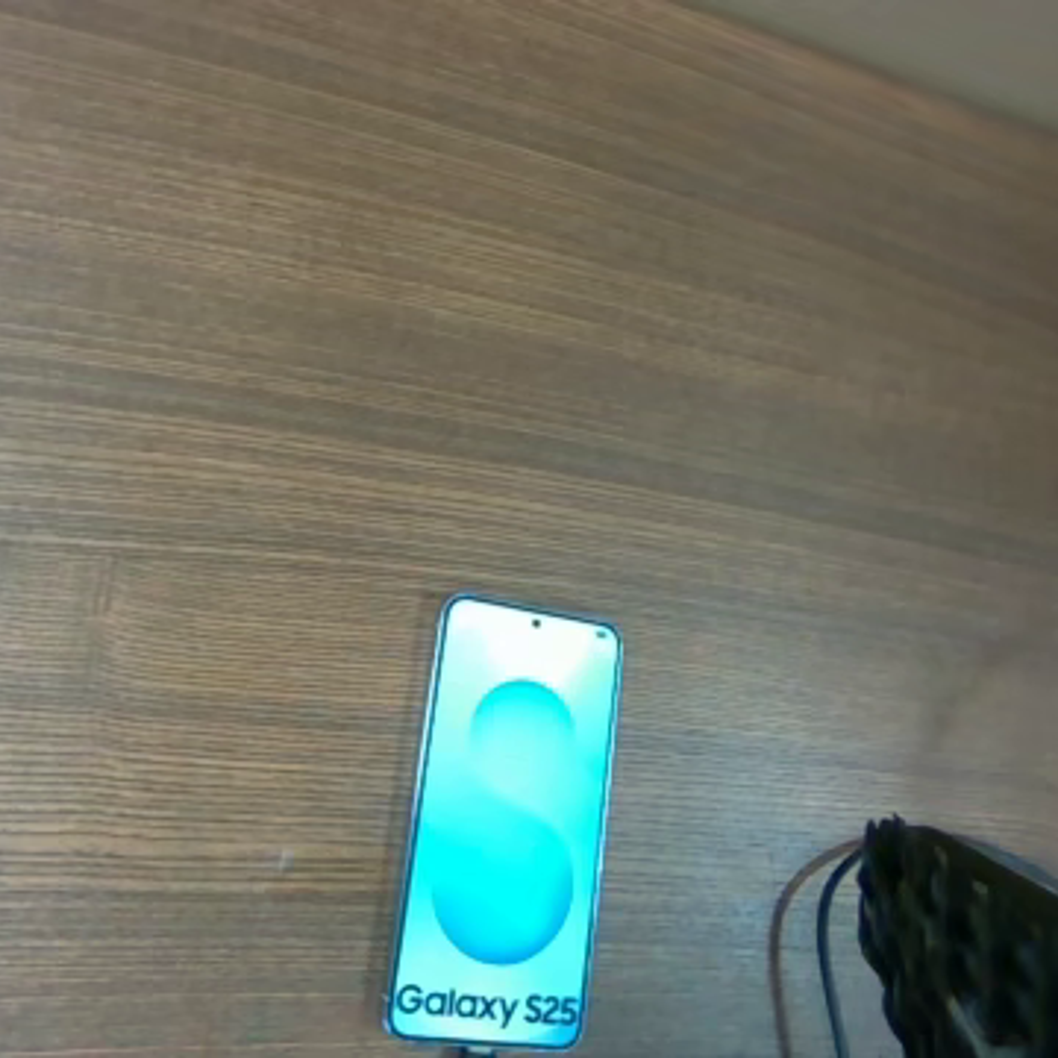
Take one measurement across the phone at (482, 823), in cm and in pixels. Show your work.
Actual size ~ 6.9 cm
Edges: (411, 814), (601, 838)
Size in the image = sqrt((601 - 411)**2 + (838 - 814)**2) = 192 px
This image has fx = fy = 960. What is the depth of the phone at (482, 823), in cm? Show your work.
Distance = focal length * actual size / size in the image = 960 * 6.9 / 192 = 34.5 cm
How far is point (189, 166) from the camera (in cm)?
34.6
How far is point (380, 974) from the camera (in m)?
0.31
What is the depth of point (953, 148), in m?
0.48
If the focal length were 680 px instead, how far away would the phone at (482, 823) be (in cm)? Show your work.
Distance = focal length * actual size / size in the image = 680 * 6.9 / 192 = 24.4 cm
